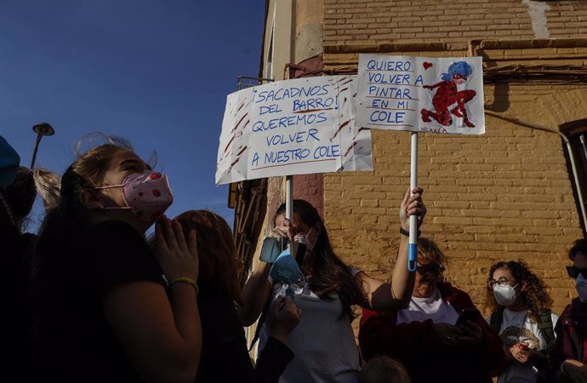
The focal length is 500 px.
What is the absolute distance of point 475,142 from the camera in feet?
19.3

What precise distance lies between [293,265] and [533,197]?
13.1 ft

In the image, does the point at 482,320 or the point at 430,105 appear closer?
the point at 482,320

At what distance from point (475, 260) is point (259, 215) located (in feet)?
17.4

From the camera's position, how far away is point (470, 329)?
2.70 m

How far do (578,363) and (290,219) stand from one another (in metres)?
1.98

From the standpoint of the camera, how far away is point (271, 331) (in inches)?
87.7

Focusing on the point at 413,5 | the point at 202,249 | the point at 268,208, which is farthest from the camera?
the point at 268,208

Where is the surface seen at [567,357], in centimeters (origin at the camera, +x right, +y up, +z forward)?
(177, -107, 324)

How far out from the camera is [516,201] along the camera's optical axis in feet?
18.3

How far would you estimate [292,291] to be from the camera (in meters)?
2.58

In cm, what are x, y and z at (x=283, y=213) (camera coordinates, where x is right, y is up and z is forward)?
(-6, -13, 305)

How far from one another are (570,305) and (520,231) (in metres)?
2.10

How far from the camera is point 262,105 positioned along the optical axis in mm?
3738

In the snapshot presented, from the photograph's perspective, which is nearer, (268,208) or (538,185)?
(538,185)

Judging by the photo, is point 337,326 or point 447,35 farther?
point 447,35

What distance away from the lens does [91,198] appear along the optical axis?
1.81m

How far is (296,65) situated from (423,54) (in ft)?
5.42

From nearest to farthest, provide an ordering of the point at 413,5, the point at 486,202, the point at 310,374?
1. the point at 310,374
2. the point at 486,202
3. the point at 413,5

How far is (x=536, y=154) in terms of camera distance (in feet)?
18.9

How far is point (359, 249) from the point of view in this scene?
547cm

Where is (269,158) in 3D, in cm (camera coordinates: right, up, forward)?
(-17, 23, 352)

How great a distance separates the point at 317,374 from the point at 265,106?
2.01m
